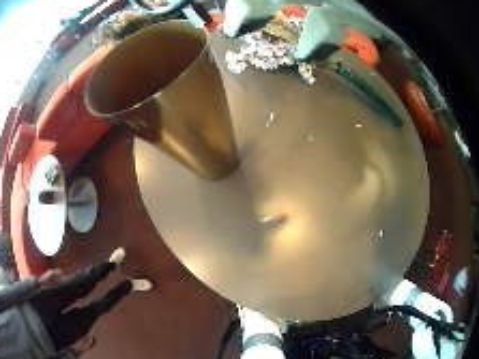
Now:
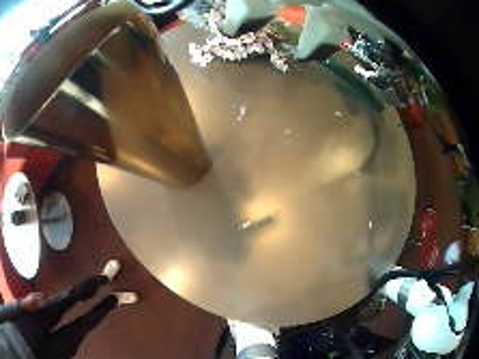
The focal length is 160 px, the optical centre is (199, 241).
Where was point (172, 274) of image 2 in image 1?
[197, 259]
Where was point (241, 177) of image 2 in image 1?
[266, 177]
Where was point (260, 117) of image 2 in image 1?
[287, 123]
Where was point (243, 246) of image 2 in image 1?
[262, 240]
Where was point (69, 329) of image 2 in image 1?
[81, 312]
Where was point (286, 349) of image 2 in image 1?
[290, 347]
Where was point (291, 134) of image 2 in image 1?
[313, 141]
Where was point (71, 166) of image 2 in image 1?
[102, 154]
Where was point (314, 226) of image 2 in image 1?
[329, 228]
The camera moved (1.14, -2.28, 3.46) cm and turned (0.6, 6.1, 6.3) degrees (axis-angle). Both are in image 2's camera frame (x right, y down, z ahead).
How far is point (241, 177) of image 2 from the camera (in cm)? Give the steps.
In image 1: (266, 177)
Lens distortion: too large to triangulate
Estimated depth ≈ 28.1 cm
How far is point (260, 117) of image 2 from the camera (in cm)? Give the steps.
In image 1: (287, 123)
Lens distortion: too large to triangulate
Estimated depth ≈ 25.2 cm
